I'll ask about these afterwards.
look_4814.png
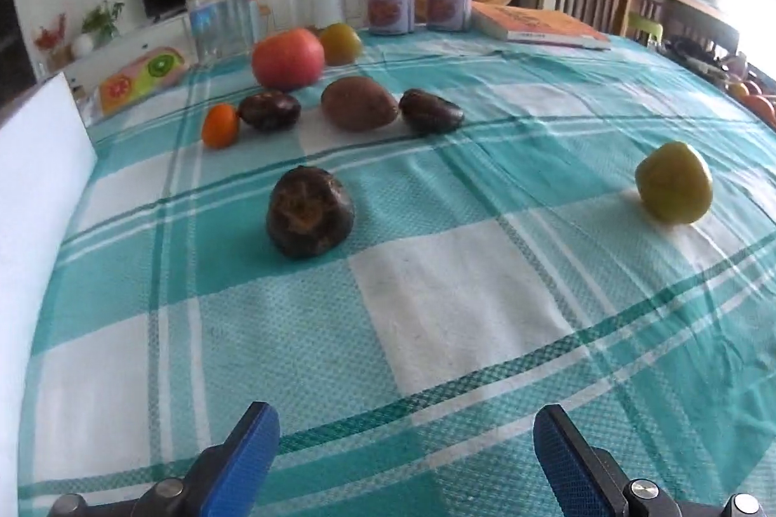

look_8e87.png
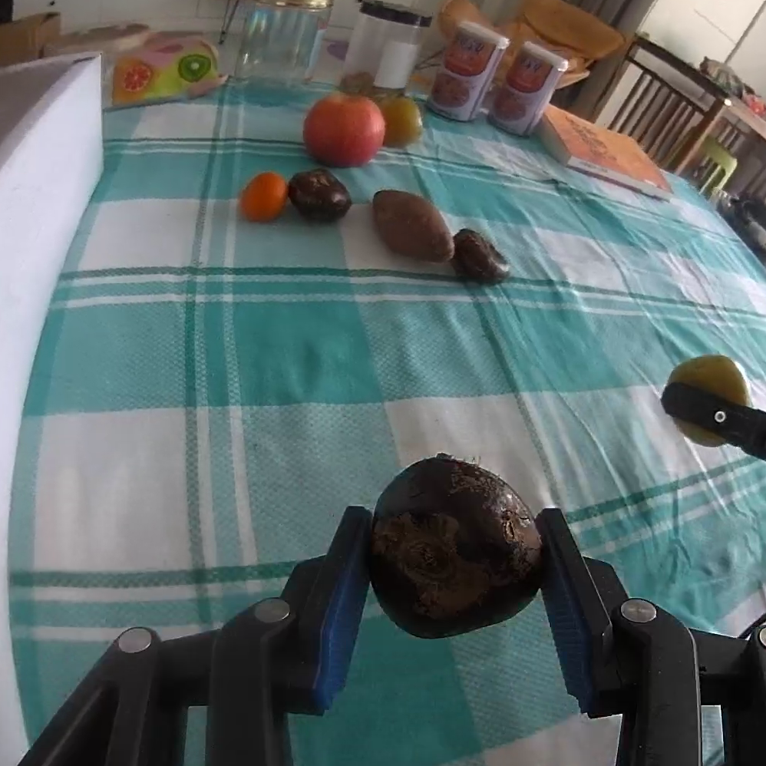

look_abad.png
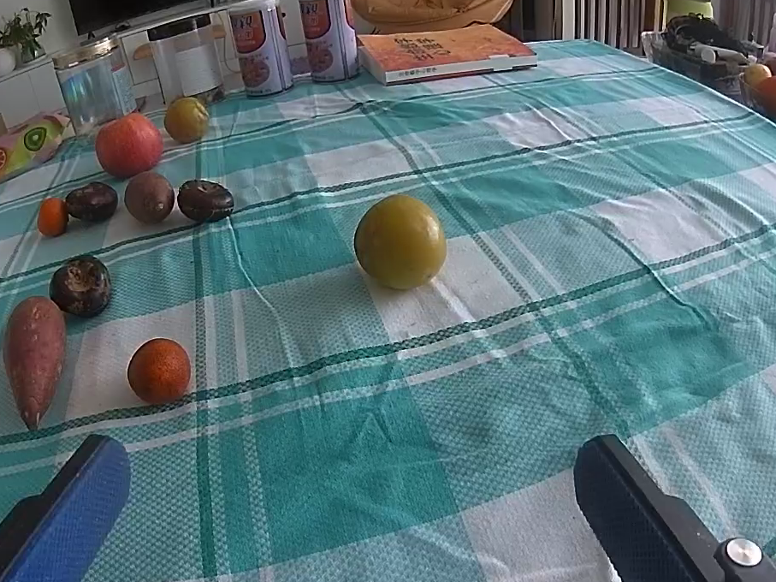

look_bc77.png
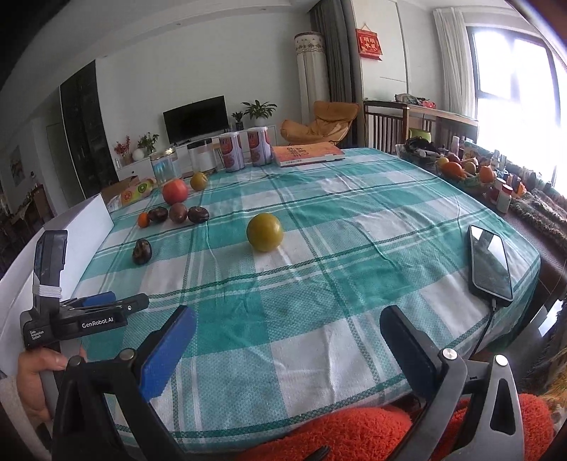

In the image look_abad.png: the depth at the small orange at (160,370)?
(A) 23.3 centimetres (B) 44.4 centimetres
(A) 23.3 centimetres
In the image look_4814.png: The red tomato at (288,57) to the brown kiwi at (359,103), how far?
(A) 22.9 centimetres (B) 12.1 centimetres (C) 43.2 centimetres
(B) 12.1 centimetres
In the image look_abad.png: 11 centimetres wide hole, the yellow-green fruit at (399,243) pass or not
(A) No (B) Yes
(B) Yes
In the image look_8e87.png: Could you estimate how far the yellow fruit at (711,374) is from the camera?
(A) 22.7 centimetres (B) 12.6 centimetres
(A) 22.7 centimetres
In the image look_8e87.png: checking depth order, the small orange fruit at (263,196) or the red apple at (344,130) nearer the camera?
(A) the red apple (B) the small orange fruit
(B) the small orange fruit
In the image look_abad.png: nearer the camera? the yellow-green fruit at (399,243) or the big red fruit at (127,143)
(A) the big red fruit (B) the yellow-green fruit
(B) the yellow-green fruit
